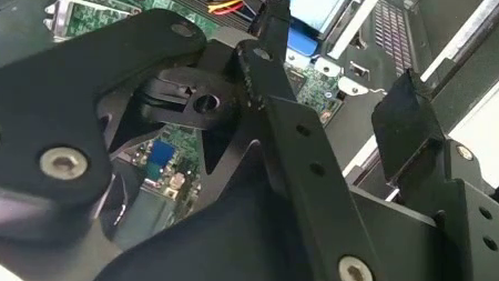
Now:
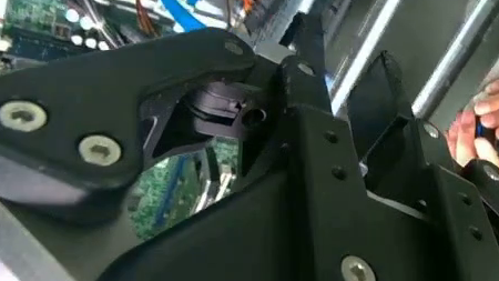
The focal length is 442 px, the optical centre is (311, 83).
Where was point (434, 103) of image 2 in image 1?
[470, 49]
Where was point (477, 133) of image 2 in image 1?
out of view
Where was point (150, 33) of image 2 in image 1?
out of view
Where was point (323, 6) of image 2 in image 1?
out of view
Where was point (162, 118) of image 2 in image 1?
on the gripper
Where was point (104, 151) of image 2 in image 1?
on the gripper
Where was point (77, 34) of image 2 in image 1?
out of view
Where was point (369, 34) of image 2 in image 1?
out of view
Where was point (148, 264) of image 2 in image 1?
on the gripper
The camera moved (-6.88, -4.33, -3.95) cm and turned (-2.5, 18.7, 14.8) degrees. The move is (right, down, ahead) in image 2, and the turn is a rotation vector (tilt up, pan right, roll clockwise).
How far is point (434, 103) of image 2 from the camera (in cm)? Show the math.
In image 1: (470, 49)
Lens distortion: small
Corrected for the turn = (470, 49) rotated by (2.5, -18.7, -14.8) degrees = (306, 12)
Disparity in x = 306 − 434 = -128 px
Pixels from centre = 306 − 311 = -5 px
Depth = (focal length × move right − pixels from centre × move ahead) / disparity = (442 × (-6.88) − (-5) × (-3.95)) / (-128) = (-3040.96 − 19.75) / (-128) = -3060.71 / (-128) = 23.9 cm
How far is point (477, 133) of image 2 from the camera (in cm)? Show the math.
In image 1: out of view, so can't triangulate
Estimated depth ≈ 48.7 cm
